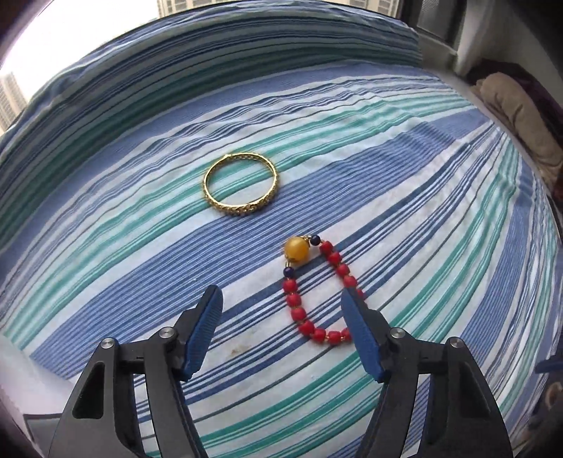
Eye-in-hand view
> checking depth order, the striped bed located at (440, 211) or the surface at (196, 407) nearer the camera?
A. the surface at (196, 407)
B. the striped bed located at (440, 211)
A
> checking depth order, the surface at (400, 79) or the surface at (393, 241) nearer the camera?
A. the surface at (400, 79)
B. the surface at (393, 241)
B
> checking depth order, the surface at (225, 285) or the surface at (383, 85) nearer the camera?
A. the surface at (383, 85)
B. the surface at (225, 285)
B
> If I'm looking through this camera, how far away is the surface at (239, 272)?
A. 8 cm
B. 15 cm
B
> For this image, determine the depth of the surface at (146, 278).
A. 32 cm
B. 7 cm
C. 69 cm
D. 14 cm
D
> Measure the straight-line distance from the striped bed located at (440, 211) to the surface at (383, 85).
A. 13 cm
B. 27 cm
B
